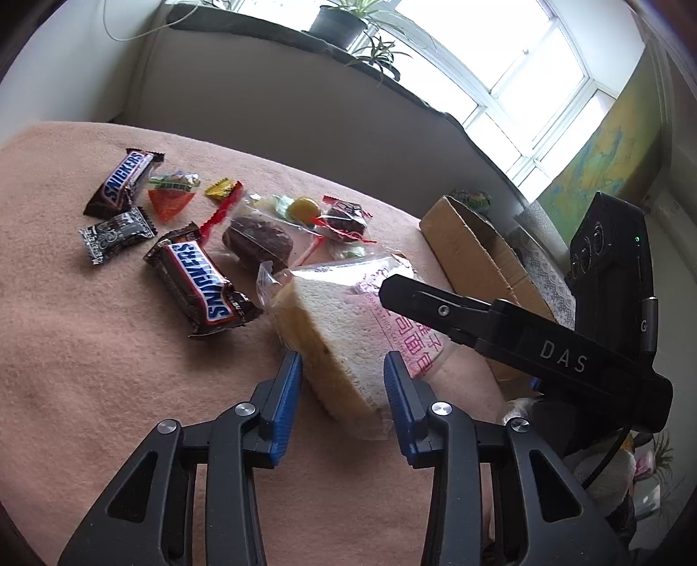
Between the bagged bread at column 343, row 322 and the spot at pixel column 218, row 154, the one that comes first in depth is the bagged bread at column 343, row 322.
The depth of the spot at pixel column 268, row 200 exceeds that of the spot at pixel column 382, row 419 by 11.4 cm.
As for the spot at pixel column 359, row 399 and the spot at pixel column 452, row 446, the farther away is the spot at pixel column 359, row 399.
